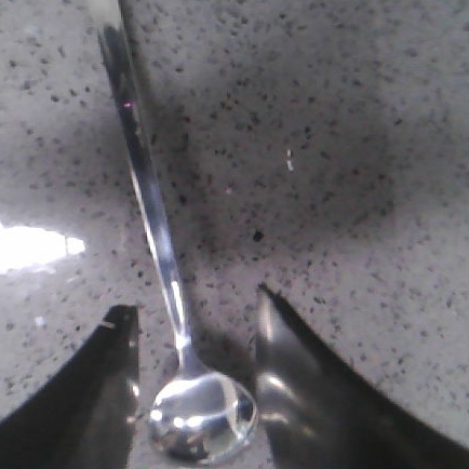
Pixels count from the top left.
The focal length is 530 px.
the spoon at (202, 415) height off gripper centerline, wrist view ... down: 6.3 centimetres
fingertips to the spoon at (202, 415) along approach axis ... 4.7 centimetres
